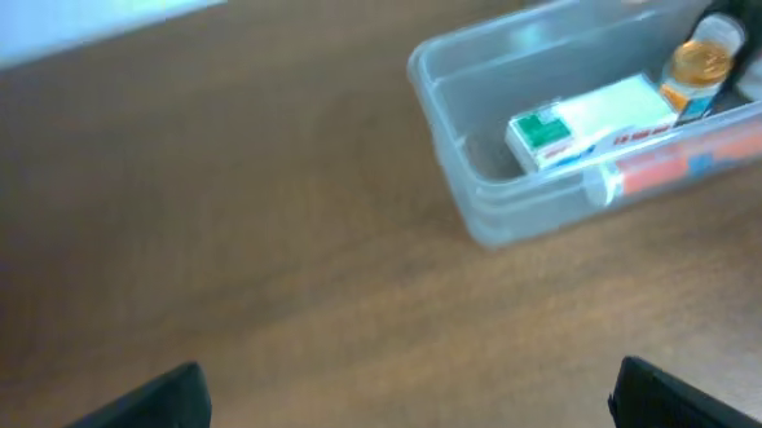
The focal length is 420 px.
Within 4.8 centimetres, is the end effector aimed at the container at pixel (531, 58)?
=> nope
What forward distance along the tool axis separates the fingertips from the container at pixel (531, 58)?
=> 27.5 centimetres
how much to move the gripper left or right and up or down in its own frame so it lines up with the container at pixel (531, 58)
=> right: 8.9 centimetres / up: 5.2 centimetres
